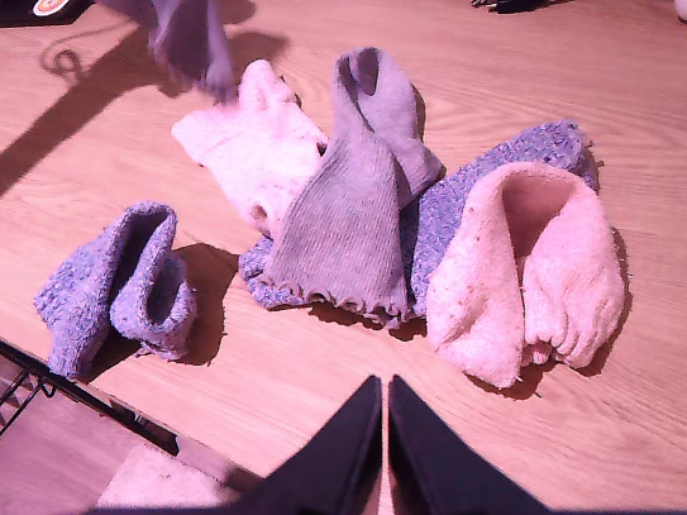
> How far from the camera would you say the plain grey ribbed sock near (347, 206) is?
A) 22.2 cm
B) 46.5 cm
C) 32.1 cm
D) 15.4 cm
C
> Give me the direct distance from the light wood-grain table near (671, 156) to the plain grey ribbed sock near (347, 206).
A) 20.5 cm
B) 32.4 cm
A
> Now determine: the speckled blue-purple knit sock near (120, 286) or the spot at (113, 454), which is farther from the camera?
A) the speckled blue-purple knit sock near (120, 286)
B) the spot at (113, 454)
B
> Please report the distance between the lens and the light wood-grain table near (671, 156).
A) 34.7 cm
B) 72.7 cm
A
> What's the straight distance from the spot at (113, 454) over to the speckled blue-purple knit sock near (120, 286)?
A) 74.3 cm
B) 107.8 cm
B
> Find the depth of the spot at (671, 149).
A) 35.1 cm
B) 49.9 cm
A
